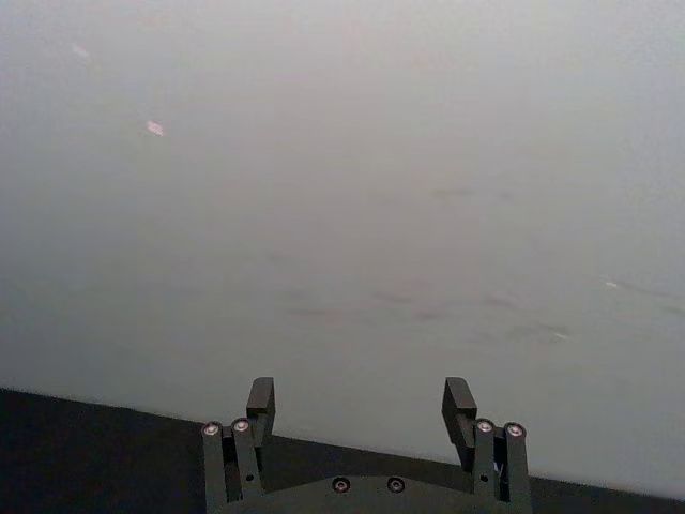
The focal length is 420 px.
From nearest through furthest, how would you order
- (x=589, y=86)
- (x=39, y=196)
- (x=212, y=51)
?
(x=589, y=86) → (x=212, y=51) → (x=39, y=196)

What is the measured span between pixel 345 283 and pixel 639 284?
0.263 metres

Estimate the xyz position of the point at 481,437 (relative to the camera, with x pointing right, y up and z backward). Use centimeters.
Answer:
(4.4, -5.7, -13.2)

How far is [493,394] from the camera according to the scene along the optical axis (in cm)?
42.2

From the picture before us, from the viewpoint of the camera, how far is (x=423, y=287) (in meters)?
0.413

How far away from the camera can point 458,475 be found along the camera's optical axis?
0.428 metres

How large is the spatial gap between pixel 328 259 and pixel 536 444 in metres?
0.283

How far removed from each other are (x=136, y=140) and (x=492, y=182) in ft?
1.224

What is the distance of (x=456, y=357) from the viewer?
42.2cm

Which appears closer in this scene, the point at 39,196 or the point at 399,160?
the point at 399,160

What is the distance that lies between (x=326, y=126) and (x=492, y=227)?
179mm

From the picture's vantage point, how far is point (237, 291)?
47.4 centimetres

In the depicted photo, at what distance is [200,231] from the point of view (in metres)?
0.466

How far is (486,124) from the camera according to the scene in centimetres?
35.8

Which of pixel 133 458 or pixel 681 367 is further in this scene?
pixel 133 458

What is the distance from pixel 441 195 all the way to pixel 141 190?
0.329 meters

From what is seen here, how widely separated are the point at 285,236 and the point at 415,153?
15.6 centimetres

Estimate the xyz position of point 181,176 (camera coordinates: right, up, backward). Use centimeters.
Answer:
(-17.1, 8.8, -45.4)

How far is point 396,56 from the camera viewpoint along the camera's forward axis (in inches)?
14.33

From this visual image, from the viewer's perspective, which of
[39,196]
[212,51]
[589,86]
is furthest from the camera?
[39,196]

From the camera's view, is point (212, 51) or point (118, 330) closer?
point (212, 51)

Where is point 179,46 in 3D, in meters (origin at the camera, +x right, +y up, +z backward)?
(-0.160, 0.210, -0.416)

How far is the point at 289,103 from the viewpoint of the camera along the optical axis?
40.1cm
